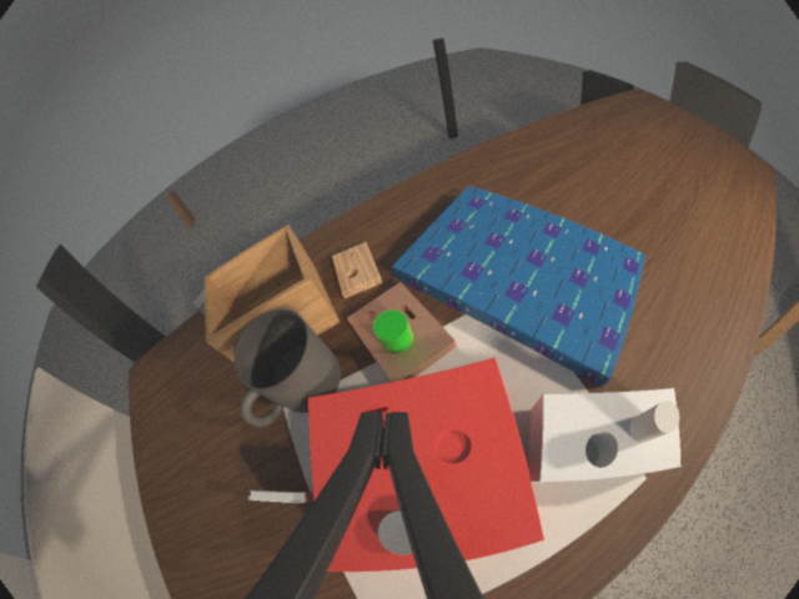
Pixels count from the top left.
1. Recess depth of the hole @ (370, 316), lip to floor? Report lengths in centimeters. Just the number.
0.4
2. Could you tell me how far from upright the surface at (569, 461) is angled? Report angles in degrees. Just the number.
90
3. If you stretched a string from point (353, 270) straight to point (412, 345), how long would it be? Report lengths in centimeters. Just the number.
12.8
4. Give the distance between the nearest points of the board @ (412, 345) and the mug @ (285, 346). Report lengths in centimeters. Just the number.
3.2
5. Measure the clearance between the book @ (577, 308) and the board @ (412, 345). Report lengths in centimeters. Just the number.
0.7
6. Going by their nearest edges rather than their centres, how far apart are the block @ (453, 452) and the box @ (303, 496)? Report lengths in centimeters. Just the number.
1.4
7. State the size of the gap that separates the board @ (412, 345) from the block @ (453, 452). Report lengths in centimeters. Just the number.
0.9
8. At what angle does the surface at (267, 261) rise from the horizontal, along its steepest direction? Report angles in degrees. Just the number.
90
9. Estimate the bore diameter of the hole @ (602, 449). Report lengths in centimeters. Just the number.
2.7
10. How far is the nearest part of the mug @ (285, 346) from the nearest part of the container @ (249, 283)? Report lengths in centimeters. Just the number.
0.4
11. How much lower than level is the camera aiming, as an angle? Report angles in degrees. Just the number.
53
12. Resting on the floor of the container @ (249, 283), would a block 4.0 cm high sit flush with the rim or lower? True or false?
True
